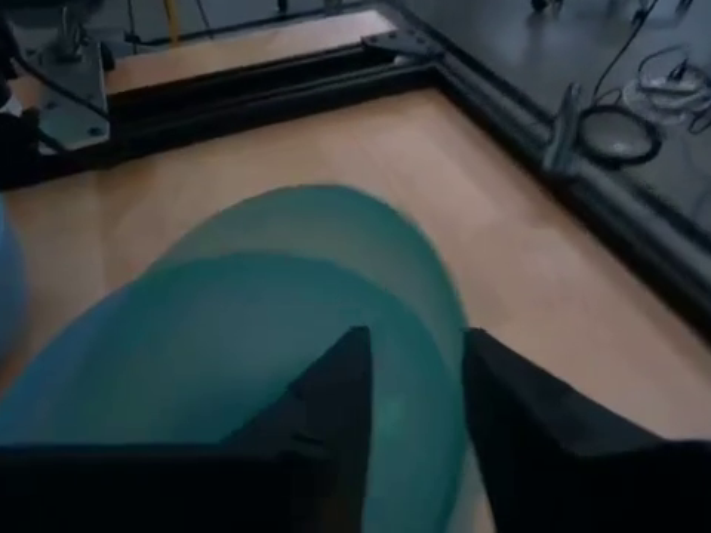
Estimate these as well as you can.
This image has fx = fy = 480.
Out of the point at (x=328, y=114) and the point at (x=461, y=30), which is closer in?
point at (x=328, y=114)

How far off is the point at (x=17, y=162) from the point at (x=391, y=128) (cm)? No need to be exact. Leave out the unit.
29

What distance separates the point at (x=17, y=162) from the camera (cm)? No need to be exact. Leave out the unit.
36

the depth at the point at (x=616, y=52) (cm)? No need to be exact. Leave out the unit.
214

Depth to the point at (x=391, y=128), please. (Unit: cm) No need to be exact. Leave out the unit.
41

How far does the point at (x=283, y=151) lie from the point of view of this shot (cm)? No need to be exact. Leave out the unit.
39

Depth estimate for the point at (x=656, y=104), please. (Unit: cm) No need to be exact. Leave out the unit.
173

